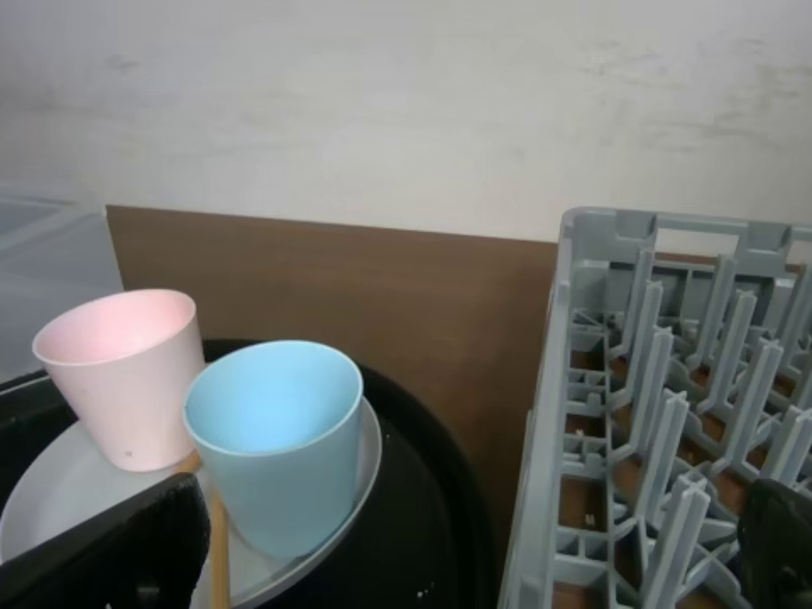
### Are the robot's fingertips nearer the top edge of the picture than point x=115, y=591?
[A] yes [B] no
A

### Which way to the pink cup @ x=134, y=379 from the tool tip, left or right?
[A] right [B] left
B

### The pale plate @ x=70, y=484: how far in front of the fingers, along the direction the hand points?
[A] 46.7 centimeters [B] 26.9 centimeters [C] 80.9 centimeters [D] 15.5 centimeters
D

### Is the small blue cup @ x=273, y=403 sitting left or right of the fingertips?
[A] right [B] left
B

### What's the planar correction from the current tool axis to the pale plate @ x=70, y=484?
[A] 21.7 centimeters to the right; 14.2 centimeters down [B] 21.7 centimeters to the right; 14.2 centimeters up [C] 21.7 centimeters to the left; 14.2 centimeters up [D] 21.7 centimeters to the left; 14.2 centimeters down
D

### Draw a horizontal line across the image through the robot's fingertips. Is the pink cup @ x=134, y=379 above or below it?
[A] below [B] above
B

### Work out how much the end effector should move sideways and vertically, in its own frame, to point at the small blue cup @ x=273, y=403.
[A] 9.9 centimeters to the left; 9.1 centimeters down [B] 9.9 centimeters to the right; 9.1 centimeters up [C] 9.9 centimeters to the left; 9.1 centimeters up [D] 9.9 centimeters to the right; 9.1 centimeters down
A

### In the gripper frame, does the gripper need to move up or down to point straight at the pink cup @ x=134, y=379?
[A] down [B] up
A

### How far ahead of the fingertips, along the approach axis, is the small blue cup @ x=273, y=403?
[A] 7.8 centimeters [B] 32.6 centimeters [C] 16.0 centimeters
C

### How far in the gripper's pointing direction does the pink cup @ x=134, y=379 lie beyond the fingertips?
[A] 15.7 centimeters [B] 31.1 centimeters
A

